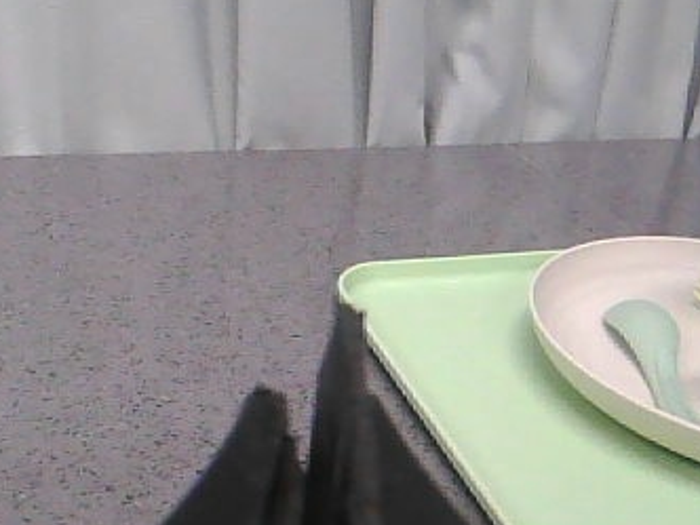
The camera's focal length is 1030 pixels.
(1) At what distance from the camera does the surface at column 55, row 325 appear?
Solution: About 527 mm.
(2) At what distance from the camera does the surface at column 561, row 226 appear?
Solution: About 721 mm.
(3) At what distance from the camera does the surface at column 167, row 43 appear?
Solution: About 761 mm.
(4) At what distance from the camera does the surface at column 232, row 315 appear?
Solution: About 556 mm.
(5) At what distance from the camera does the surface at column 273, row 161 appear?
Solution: About 794 mm.
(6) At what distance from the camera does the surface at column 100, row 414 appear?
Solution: About 458 mm.
